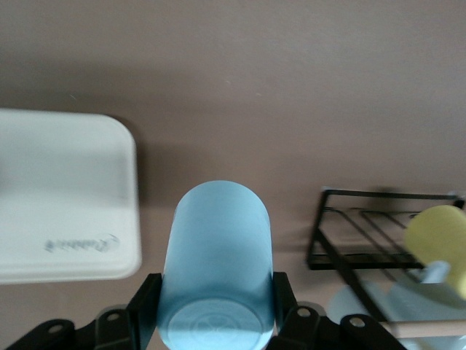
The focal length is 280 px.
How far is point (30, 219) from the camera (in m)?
0.344
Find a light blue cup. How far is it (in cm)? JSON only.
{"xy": [215, 305], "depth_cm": 12.0}
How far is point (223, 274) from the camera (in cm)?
12.8
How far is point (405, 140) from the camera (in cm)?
38.4
